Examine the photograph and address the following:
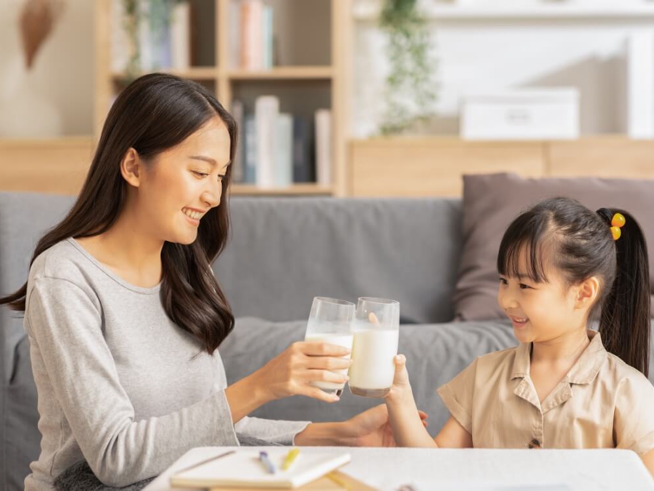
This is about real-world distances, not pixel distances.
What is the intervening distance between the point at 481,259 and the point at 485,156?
1.27m

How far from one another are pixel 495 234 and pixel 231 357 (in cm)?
83

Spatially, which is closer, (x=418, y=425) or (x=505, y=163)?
(x=418, y=425)

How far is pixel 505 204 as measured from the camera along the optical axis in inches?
86.0

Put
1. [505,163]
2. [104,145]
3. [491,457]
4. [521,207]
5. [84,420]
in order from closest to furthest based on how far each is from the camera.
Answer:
[491,457] < [84,420] < [104,145] < [521,207] < [505,163]

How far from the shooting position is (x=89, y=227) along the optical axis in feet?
3.99

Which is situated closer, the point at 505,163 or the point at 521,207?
the point at 521,207

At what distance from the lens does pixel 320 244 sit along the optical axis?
2.26m

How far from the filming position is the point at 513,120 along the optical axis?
3309 millimetres

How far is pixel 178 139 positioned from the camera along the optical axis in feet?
3.87

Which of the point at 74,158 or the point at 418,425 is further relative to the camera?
the point at 74,158

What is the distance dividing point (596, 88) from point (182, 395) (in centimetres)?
299

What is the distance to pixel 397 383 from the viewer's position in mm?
1157

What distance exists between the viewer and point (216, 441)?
101 centimetres

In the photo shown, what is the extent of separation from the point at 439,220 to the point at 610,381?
1.16m

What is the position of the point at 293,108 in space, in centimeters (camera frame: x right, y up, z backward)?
(-16, 68, -381)

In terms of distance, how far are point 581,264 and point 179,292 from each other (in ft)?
2.17

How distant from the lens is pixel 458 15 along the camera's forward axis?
3577 millimetres

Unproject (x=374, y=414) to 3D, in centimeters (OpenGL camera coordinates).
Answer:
(8, -28, -125)

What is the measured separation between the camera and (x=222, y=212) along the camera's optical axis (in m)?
1.38

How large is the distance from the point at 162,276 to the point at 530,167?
91.0 inches

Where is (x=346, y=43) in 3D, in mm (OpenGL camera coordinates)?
(92, 923, -3487)

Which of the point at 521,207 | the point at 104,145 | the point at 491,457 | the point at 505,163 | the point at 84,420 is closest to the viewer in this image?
the point at 491,457
